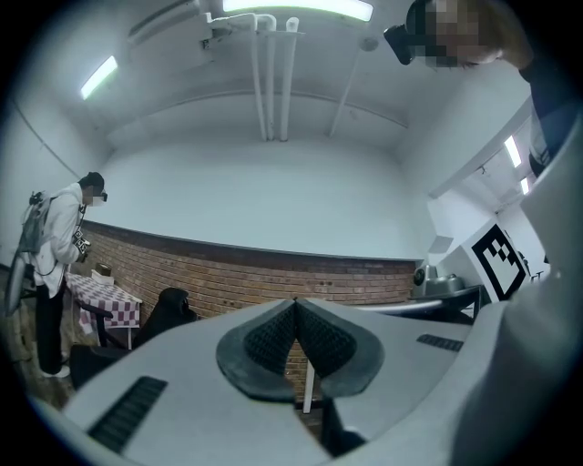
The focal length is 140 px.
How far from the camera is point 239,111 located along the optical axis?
4.636 ft

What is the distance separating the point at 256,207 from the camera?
45.96 inches

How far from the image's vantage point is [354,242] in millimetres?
1126

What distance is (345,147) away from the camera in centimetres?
158.9

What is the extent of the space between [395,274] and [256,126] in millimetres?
2485

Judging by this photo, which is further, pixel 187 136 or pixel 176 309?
pixel 187 136

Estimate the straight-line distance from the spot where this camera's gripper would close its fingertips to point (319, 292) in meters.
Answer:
1.099

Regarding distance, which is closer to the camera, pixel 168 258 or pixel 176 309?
pixel 176 309

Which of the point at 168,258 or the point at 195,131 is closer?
the point at 168,258

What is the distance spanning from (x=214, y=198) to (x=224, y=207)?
6.15 inches

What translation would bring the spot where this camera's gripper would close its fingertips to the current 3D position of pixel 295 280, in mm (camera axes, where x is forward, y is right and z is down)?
(994, 16, 361)

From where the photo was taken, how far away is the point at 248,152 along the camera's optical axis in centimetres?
140.7

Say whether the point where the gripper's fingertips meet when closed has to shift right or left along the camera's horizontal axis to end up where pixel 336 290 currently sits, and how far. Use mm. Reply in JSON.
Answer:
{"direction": "right", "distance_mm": 367}

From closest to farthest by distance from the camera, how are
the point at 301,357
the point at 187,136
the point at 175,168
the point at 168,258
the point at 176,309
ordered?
the point at 176,309, the point at 301,357, the point at 168,258, the point at 175,168, the point at 187,136

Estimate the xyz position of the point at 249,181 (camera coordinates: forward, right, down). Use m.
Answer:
(1.259, -0.421, -0.479)

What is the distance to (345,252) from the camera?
3.568 feet

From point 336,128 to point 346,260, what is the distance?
1696 mm

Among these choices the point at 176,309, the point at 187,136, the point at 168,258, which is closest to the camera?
the point at 176,309

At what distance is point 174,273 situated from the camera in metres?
1.009

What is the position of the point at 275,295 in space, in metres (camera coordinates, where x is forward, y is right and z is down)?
(1.048, -0.139, 0.521)

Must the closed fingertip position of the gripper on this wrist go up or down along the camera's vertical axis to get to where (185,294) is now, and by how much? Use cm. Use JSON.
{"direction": "down", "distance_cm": 39.9}

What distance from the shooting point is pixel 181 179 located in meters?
1.216

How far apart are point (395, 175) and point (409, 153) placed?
0.399 meters

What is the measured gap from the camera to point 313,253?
1067 millimetres

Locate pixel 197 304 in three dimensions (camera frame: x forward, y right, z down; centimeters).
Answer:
(94.6, -80.5, 62.2)

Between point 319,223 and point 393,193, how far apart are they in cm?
106.7

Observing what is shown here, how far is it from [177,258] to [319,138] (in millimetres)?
2131
